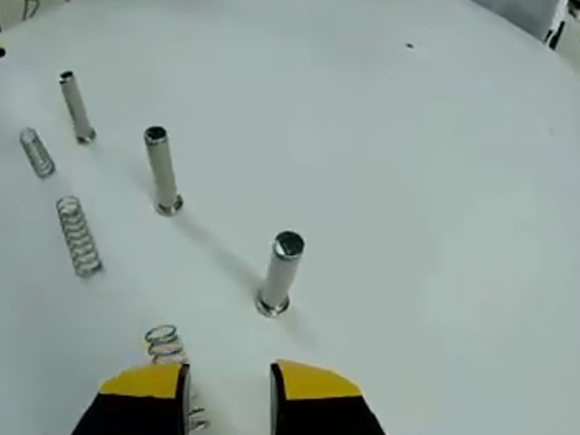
Query: From pixel <404, 290>, how far is pixel <94, 61>? [meters]
Result: approx 0.356 m
Query: How far back from the lens is pixel <160, 371>? [meters]
Result: The depth is 0.092 m.
Query: what is distance of pixel <397, 402> to the camera
[meters]
Result: The depth is 0.150 m.
Query: Compute the depth of pixel <404, 290> in camera coordinates. [meters]
Result: Approximately 0.188 m.
Query: What's the difference between how far pixel <419, 86> is and how far pixel <15, 280> is from the camera? [meters]
Result: Pixel <419, 86> is 0.187 m farther back.
